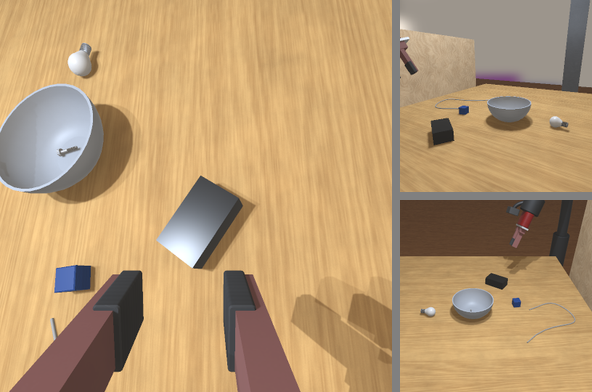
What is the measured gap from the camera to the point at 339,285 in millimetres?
211

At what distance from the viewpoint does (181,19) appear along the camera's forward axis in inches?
14.17

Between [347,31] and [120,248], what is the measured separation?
346 mm

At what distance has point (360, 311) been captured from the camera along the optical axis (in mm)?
201

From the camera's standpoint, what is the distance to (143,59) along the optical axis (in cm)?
35.9

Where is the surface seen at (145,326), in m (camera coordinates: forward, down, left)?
(0.251, 0.126, 0.049)

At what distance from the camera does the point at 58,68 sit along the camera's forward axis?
0.408 metres

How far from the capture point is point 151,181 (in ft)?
0.976

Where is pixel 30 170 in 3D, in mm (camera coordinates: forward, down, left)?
(330, -31, 205)

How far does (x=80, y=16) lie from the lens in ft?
1.413

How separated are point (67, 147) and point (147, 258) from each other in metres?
0.190

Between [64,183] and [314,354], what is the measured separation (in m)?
0.284

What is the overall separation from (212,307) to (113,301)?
178mm

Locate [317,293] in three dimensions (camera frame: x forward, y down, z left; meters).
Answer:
(0.214, 0.084, -0.104)

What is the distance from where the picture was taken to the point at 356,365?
0.192 m

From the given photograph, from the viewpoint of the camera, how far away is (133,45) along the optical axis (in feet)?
1.225
